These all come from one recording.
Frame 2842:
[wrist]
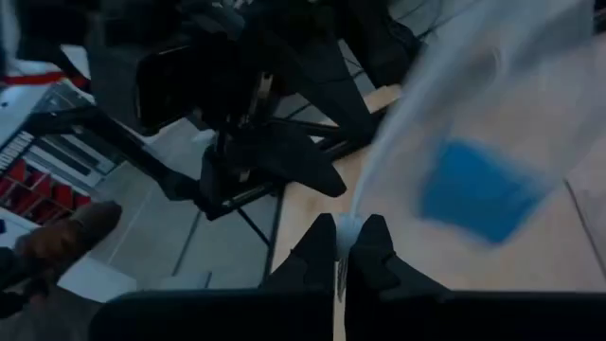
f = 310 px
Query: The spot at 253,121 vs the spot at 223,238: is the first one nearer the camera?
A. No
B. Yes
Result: B
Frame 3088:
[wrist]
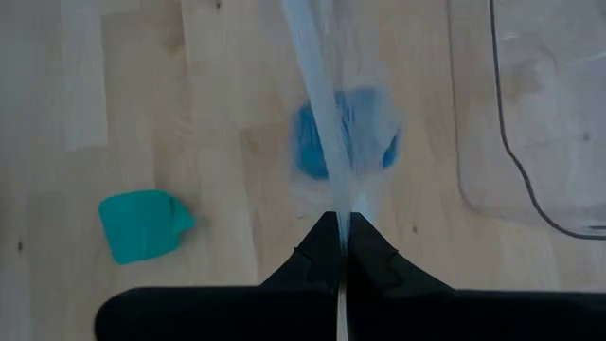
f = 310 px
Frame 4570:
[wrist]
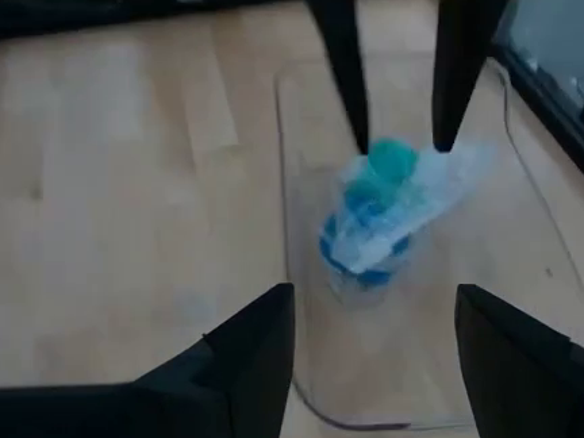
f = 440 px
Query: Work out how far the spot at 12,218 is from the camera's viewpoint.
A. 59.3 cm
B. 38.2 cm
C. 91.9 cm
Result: B
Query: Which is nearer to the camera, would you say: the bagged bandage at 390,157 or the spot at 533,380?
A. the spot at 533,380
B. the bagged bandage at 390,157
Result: A
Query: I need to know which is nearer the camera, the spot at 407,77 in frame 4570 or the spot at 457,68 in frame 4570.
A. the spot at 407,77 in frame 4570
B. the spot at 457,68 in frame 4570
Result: B
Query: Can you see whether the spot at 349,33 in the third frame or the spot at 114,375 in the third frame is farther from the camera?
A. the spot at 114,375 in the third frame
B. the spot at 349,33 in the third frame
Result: A
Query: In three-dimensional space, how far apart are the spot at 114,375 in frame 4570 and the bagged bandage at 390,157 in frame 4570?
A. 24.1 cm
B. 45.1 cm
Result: A
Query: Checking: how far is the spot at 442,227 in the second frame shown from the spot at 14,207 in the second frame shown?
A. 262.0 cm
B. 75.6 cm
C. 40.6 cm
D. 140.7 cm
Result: C
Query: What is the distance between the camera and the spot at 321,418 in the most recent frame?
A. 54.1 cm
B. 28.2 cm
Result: B
